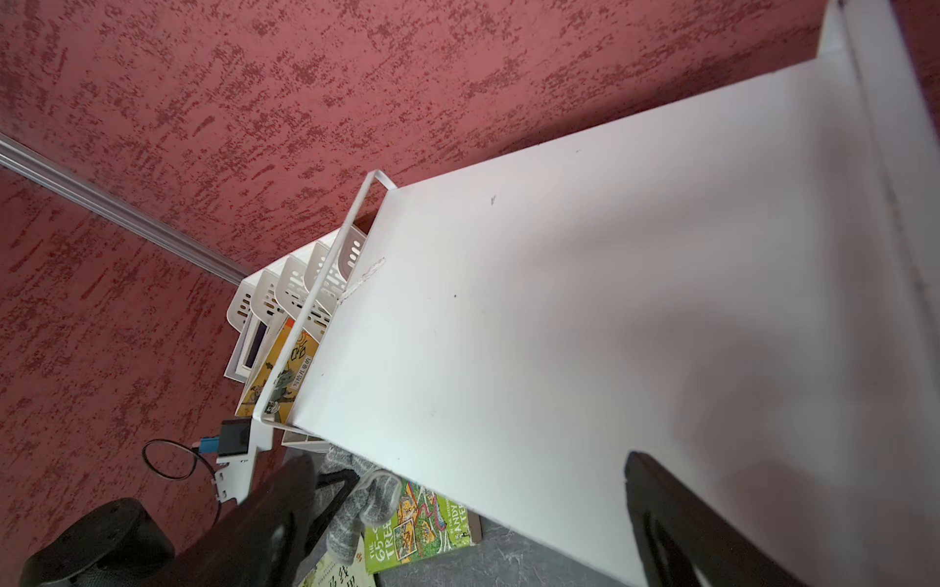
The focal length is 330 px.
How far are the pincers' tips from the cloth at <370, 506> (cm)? I estimate 34.6 centimeters.
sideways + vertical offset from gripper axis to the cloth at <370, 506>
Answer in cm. It's 10.8 centimeters left and 28.4 centimeters down.
